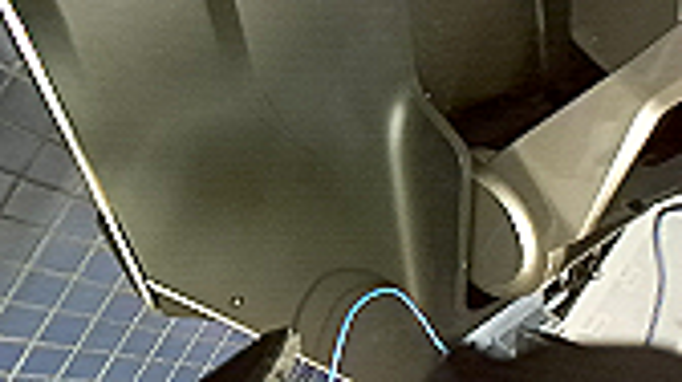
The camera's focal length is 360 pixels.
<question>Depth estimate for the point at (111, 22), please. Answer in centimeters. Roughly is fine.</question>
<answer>18 centimeters</answer>
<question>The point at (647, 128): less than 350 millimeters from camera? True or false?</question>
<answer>true</answer>
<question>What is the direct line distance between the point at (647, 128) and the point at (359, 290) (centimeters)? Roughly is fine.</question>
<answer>22 centimeters</answer>
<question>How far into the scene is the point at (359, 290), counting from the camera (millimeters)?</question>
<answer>305 millimeters</answer>
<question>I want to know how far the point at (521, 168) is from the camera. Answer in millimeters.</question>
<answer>251 millimeters</answer>
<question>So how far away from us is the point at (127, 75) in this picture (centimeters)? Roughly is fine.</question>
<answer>19 centimeters</answer>
